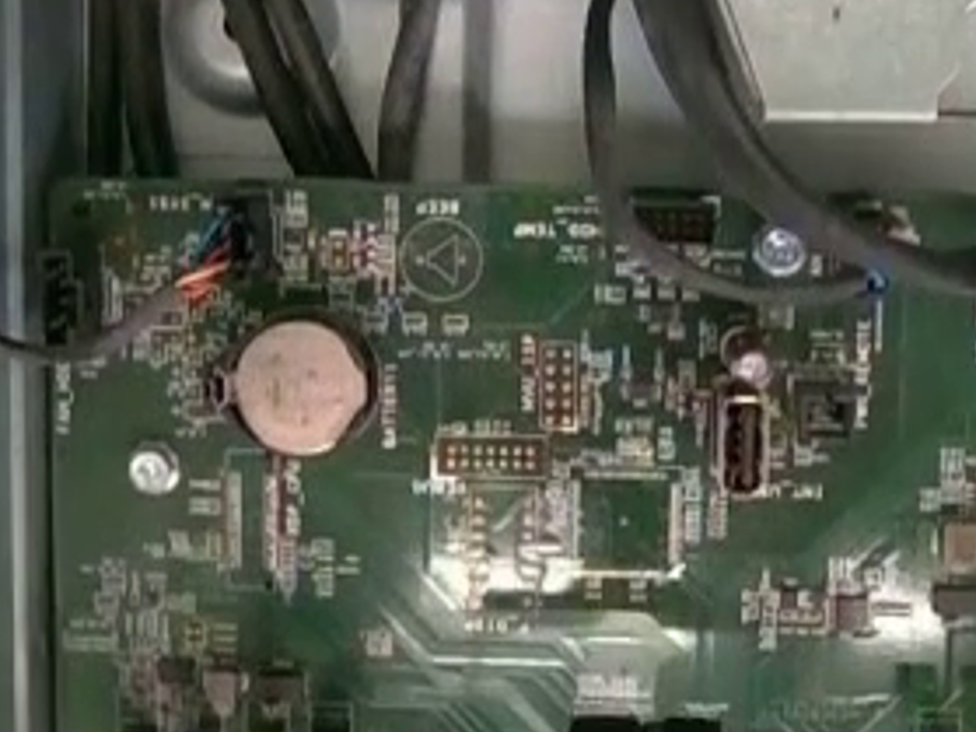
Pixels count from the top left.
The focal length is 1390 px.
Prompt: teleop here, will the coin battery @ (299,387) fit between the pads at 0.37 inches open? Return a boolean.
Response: false

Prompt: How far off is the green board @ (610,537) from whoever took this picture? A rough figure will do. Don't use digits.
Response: eight inches

